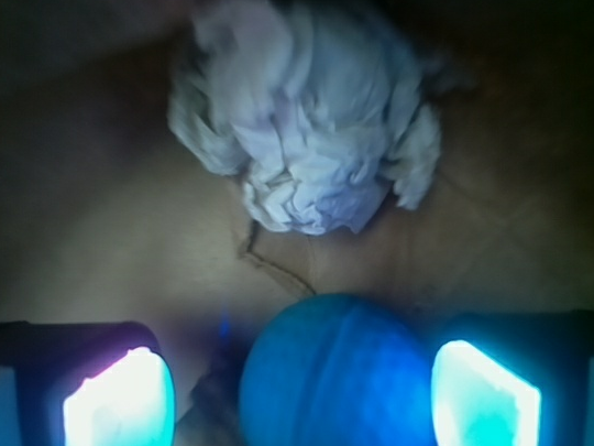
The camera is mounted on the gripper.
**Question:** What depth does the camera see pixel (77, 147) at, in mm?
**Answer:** 94 millimetres

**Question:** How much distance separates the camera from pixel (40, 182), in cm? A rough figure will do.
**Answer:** 9 centimetres

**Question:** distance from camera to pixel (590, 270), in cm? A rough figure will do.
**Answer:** 10 centimetres

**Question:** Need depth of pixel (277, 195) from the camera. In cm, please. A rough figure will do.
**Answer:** 6 centimetres

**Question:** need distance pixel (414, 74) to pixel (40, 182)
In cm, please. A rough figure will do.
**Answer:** 10 centimetres

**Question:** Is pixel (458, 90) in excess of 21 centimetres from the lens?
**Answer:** no

